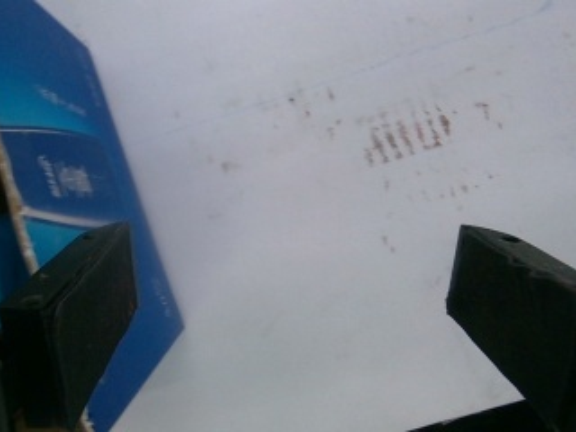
[request] Find the distance between point (x=29, y=197) and the camera. Roughly is fine. Don't use digits.
[reply] Sixteen centimetres.
[request] Depth to the blue box near (x=69, y=171), please. Roughly is fine. Don't use digits.
[reply] Twenty-one centimetres.
[request] Does the gap between the lens and point (x=420, y=139) exceed 51 centimetres?
[reply] No.
[request] What's the additional depth of point (x=317, y=396) compared with point (x=60, y=38)? Roughly is fine. Don't use digits.
[reply] Eight centimetres.
[request] Where along the depth axis is point (x=299, y=407), counting from the camera? Roughly is fine. Don't use digits.
[reply] Thirty-three centimetres.
[request] i need the depth for point (x=67, y=186)
Roughly is fine. Don't use digits.
[reply] Twenty centimetres.
